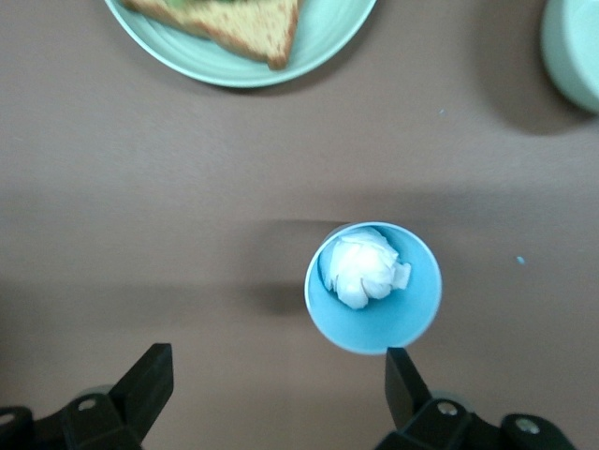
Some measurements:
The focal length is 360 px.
**Kindly provide the distance between pixel <373, 417> and the crumpled white wad at <363, 271>.**
I get 0.146 m.

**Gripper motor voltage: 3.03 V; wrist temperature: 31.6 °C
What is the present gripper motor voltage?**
The gripper motor voltage is 3.03 V.

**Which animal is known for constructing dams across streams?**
The beaver is known for constructing dams across streams.

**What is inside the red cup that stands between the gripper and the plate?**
The cup is blue; a crumpled white wad.

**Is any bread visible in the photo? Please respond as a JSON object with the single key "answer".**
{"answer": "yes"}

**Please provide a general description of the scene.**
The photo looks down on a plain greyish-brown surface, with two black gripper fingers at the lower edge. A light blue cup containing a crumpled white wad stands near the gripper. A pale green plate holding bread with something green on it is partly visible at the top, and part of a pale green container appears at the upper right.

